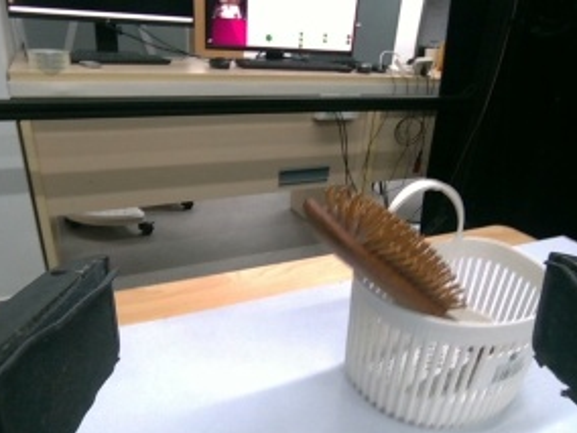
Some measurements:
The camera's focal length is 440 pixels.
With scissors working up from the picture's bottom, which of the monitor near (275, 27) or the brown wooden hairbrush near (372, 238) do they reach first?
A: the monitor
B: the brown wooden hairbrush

B

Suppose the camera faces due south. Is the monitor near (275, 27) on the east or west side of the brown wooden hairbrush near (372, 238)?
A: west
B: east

B

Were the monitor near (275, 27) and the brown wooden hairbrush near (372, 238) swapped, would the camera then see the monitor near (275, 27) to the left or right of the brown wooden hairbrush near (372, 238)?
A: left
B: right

B

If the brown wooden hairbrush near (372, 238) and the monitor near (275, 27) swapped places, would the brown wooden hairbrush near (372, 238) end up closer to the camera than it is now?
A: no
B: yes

A

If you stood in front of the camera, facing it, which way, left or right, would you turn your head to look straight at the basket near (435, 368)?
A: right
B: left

B

